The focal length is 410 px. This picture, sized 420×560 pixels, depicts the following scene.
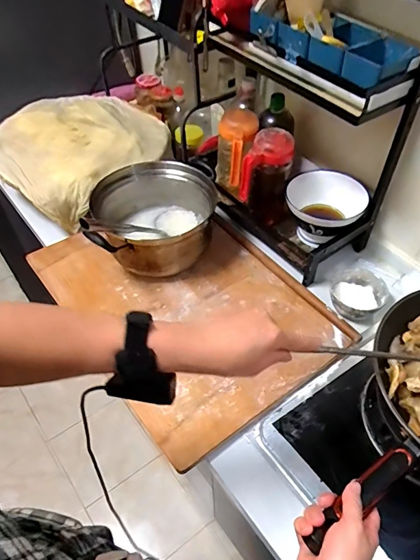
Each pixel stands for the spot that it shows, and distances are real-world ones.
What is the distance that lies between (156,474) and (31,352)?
1.227 m

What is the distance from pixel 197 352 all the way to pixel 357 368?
0.446 metres

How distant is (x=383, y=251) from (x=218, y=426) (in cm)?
57.2

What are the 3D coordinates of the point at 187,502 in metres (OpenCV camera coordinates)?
(-0.080, 0.779, 1.337)

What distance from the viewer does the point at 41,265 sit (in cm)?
89.2

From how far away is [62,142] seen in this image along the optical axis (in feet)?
3.210

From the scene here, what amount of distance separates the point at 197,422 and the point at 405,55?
66.3 cm

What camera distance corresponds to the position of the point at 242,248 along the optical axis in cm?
93.3

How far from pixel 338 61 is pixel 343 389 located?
1.774 ft

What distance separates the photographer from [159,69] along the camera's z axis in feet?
4.156

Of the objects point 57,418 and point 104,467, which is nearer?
point 104,467

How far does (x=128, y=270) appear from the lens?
837mm

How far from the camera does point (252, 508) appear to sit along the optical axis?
577 millimetres

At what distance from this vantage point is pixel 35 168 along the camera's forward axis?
0.939 metres

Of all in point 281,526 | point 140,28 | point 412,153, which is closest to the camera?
point 281,526

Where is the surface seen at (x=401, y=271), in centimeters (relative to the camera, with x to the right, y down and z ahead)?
(43.8, -1.7, 90.7)

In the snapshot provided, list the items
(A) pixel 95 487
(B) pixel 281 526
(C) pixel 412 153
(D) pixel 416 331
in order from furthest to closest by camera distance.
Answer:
(A) pixel 95 487 → (C) pixel 412 153 → (D) pixel 416 331 → (B) pixel 281 526

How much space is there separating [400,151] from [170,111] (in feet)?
2.025

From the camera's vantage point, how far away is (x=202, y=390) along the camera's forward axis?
2.265 ft

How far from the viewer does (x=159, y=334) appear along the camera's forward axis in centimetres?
39.1

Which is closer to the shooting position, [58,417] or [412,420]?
[412,420]

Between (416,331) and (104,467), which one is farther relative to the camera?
(104,467)

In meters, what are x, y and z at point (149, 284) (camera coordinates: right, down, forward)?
(-0.124, 0.014, 0.860)
